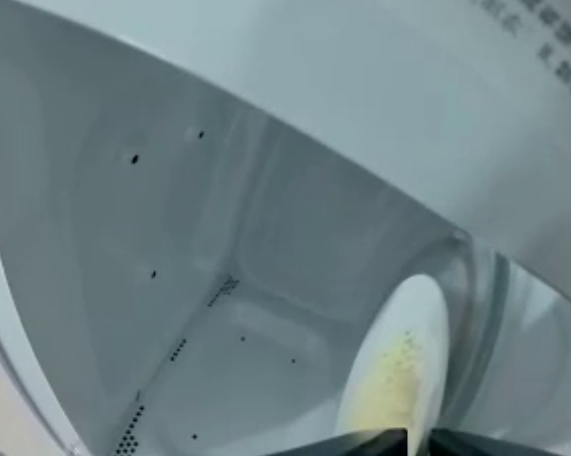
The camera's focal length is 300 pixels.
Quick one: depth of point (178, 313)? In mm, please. 322
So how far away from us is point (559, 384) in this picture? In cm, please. 6
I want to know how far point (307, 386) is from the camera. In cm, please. 33
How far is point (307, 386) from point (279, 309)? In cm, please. 11
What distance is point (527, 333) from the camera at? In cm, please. 9
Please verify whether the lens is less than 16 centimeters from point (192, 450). nope
